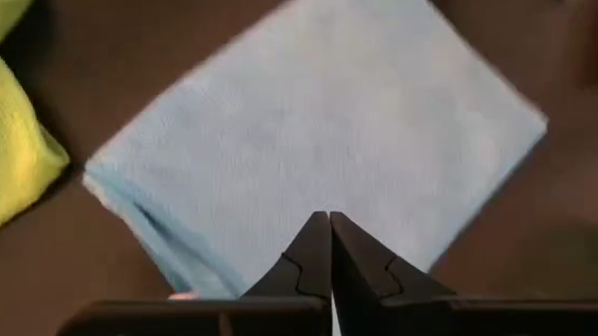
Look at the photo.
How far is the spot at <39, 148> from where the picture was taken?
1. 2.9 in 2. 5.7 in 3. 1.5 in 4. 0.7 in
2
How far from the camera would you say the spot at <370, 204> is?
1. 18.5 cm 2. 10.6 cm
1
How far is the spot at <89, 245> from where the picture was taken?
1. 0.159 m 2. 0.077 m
1
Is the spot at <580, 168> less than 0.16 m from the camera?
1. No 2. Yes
1
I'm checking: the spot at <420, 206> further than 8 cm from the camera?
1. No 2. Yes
2
